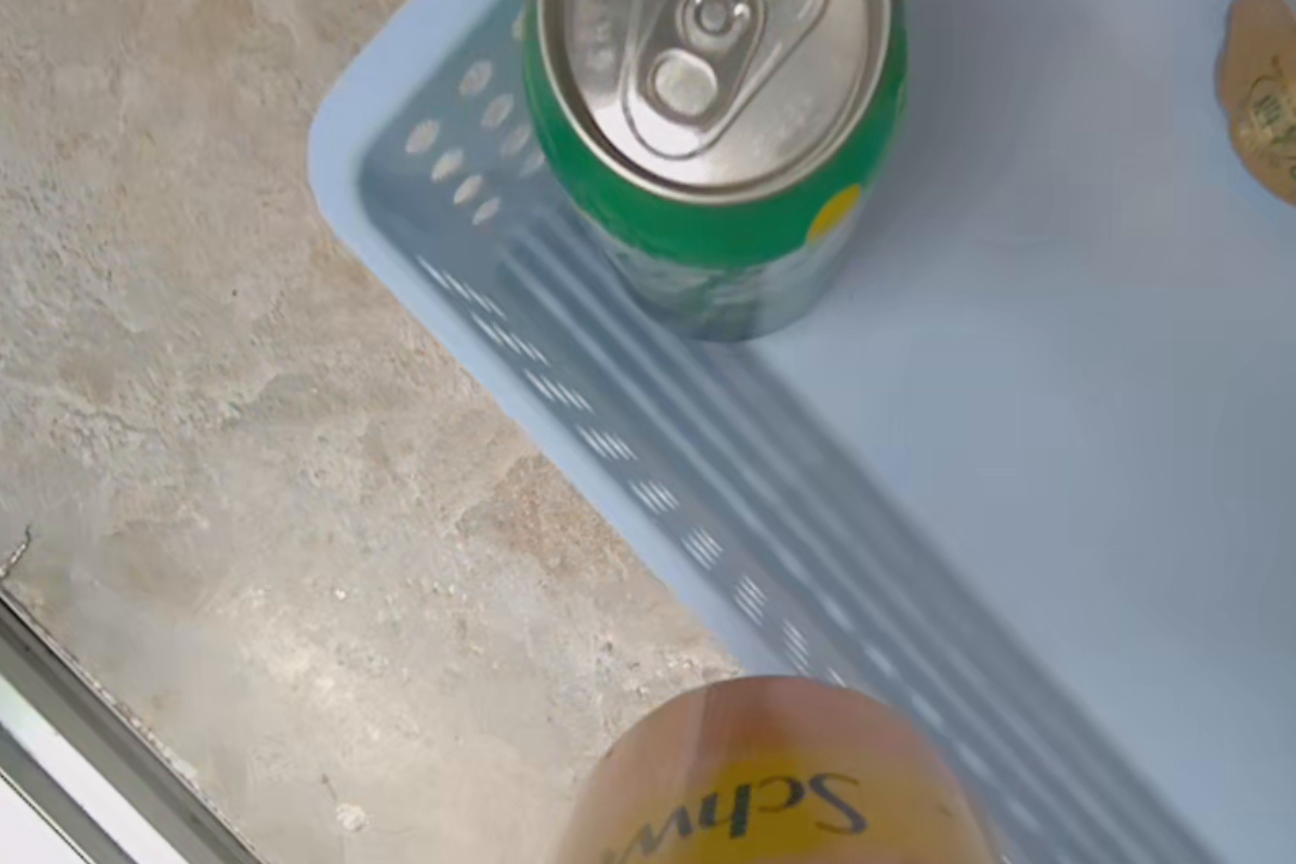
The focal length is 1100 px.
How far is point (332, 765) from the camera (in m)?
0.29
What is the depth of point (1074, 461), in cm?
28.7
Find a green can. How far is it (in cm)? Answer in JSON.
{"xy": [715, 31], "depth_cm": 17.1}
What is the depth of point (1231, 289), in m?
0.28
